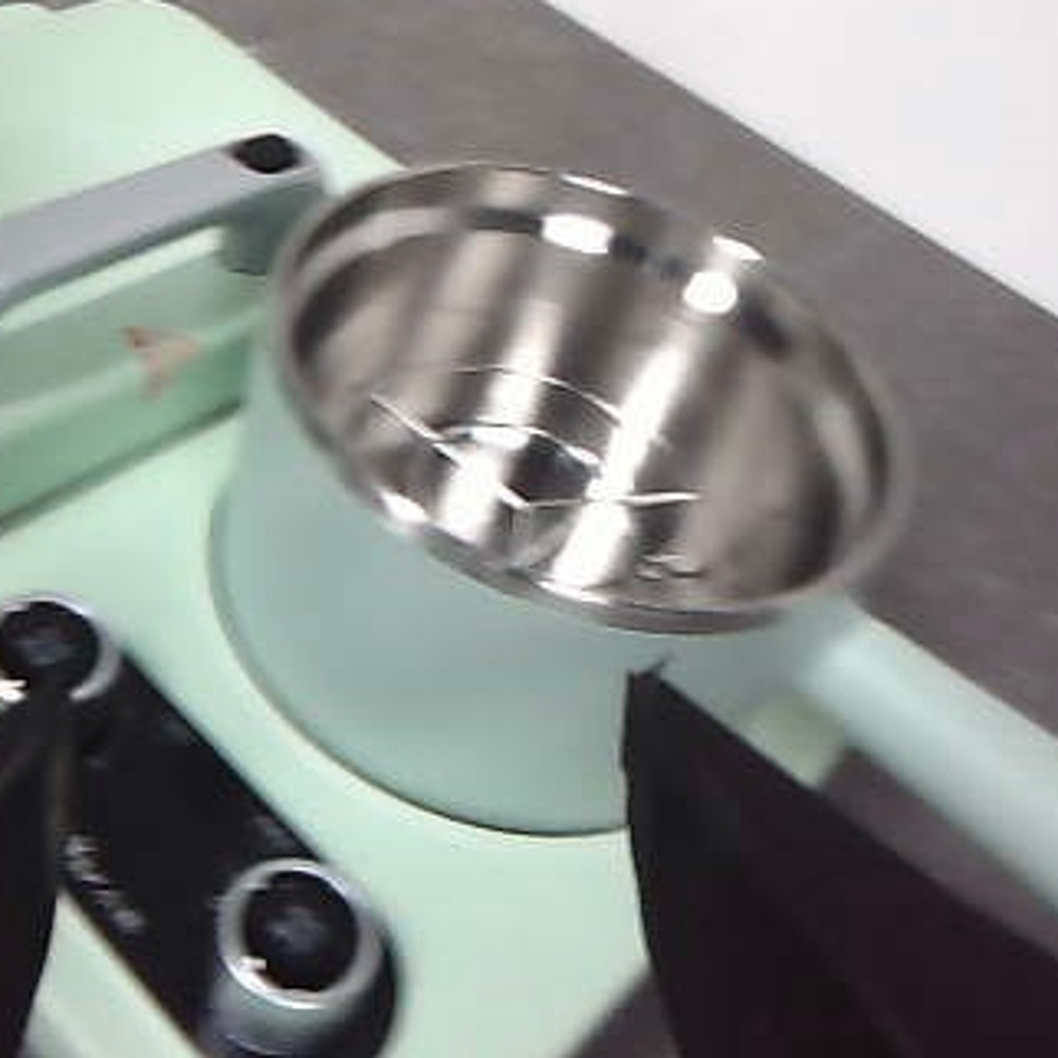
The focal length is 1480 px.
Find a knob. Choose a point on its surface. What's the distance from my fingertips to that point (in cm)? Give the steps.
Where the fingertips would meet: at (357, 728), depth ~ 12.3 cm
Knob: at (300, 951), depth ~ 30.4 cm
Ahead = object depth - fingertip depth = 30.4 - 12.3 = 18.1 cm
Right of the fingertips ~ -1.0 cm
Down from the fingertips ~ 8.9 cm
Straight-line distance = sqrt(ahead**2 + right**2 + down**2) = sqrt(18.1**2 + (-1.0)**2 + 8.9**2) = 20.2 cm
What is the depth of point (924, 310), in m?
0.678
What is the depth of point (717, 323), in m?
0.398
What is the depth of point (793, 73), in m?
0.754
